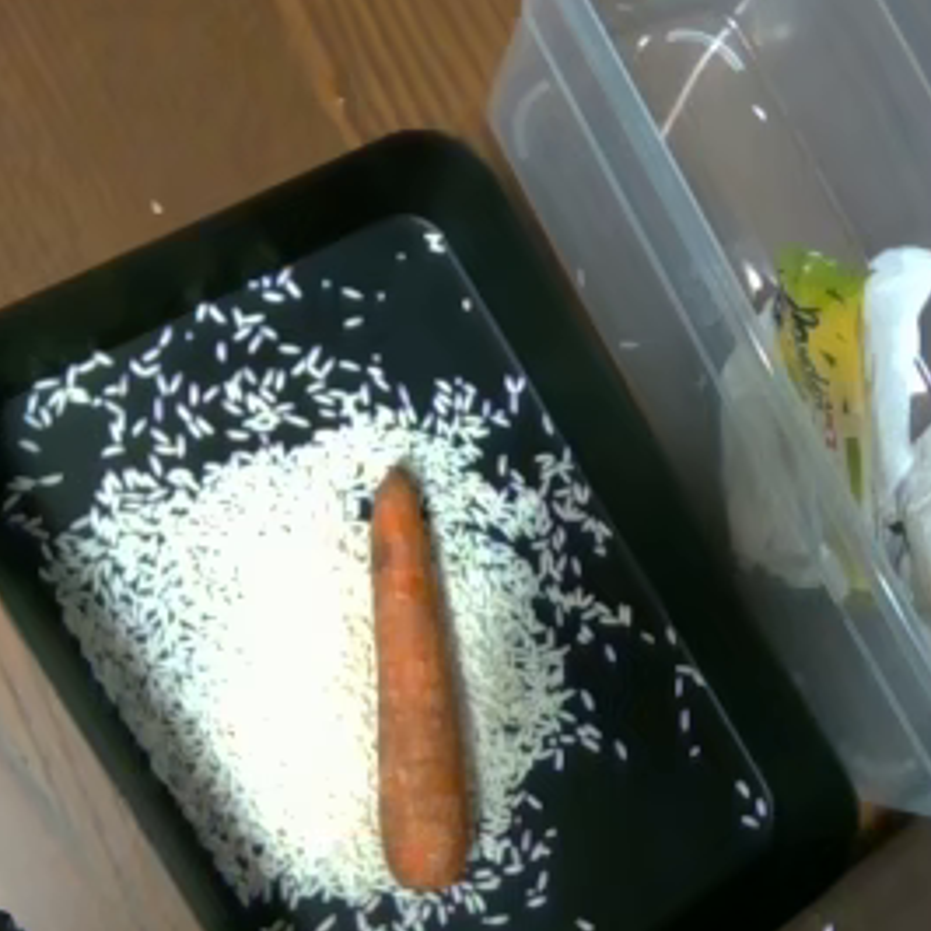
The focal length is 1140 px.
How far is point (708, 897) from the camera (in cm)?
38.6
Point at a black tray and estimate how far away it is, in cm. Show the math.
Position in the image: (687, 873)
Edge pixels: (126, 801), (667, 479)
Apparent size = sqrt((667 - 126)^2 + (801 - 479)^2) = 630 px
Real size: about 19.7 cm
Depth = focal length * real size / apparent size = 1140 * 19.7 / 630 = 35.6 cm
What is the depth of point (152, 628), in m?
0.346
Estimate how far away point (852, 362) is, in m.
0.390
